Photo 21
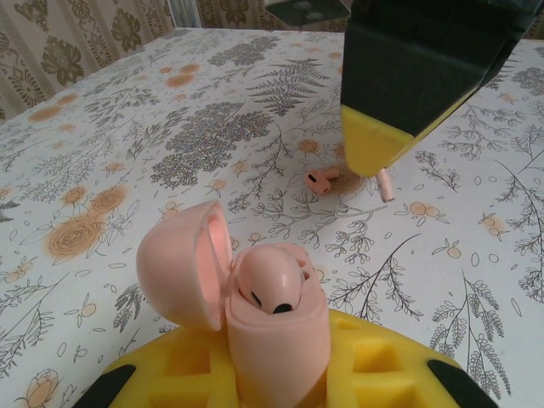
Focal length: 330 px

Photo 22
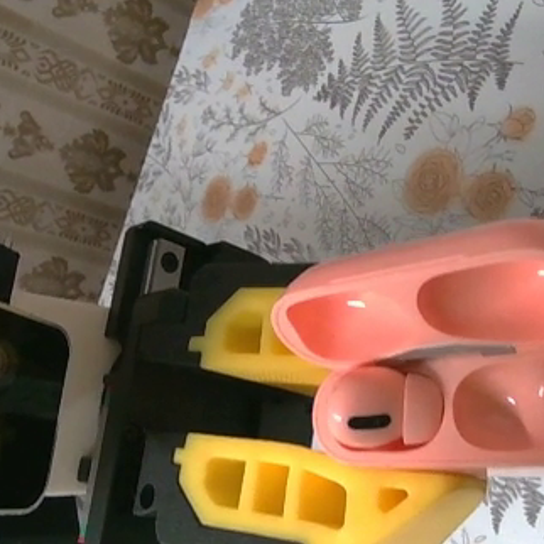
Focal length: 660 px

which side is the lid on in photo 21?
Left

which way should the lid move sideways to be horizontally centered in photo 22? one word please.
Left

